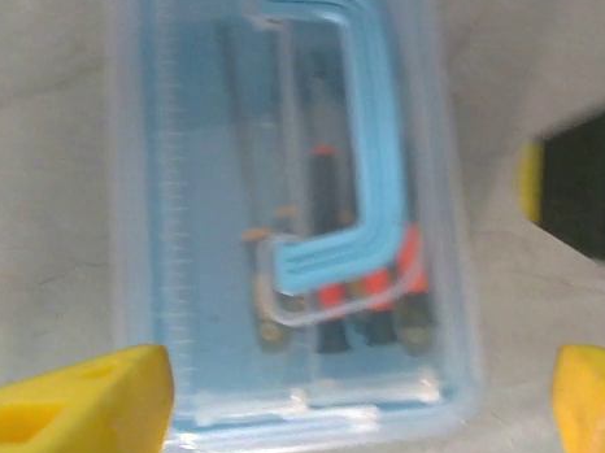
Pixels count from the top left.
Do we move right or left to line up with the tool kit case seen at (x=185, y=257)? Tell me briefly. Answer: In this image, the tool kit case seen at (x=185, y=257) sits on the gripper's left.
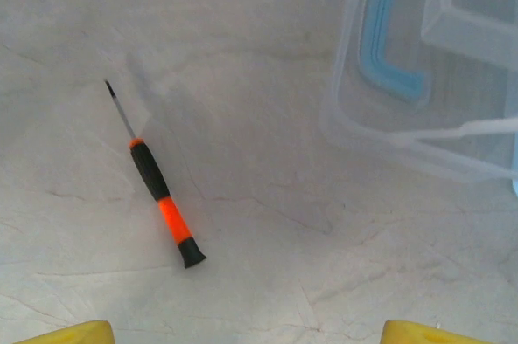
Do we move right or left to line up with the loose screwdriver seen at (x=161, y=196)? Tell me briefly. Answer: In this image, the loose screwdriver seen at (x=161, y=196) sits on the gripper's left.
